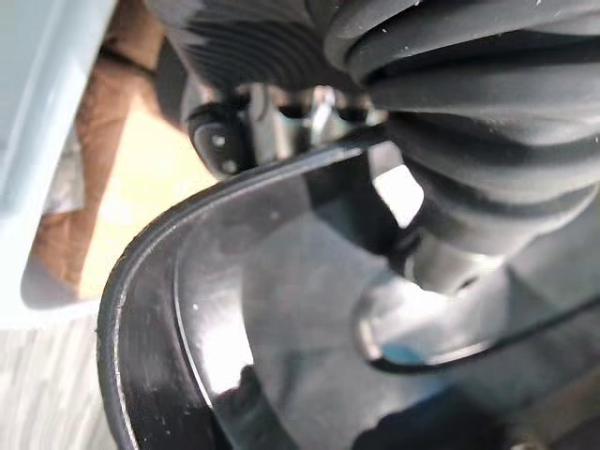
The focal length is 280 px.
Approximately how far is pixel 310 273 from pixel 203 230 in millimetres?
51

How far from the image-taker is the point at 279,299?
0.127 meters

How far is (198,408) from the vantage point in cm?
10.9

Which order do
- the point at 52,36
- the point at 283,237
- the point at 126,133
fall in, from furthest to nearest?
1. the point at 126,133
2. the point at 52,36
3. the point at 283,237

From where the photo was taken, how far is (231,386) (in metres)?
0.117

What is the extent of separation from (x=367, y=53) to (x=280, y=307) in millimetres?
102

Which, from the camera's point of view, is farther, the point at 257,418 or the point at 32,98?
the point at 32,98

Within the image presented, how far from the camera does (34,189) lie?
216mm

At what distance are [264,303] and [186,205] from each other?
0.063 meters

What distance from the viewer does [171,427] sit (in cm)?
9.4

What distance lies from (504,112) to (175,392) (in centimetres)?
12.2

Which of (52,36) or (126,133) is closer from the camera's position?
(52,36)

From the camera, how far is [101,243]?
278 millimetres

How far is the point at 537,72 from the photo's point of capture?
45 millimetres

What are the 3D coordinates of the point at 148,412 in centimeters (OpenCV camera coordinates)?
(-4.7, 5.2, 8.3)

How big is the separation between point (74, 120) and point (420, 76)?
28.5 centimetres

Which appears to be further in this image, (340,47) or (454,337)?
(454,337)

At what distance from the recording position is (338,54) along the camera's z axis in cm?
6.8

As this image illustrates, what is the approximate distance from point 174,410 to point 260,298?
4.9cm

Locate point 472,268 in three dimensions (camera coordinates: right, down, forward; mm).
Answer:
(53, 12, 92)

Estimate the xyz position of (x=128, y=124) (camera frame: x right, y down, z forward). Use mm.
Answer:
(-155, -94, 245)

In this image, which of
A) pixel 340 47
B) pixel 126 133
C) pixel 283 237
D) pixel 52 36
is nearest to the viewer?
pixel 340 47

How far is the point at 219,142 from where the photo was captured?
0.387 feet
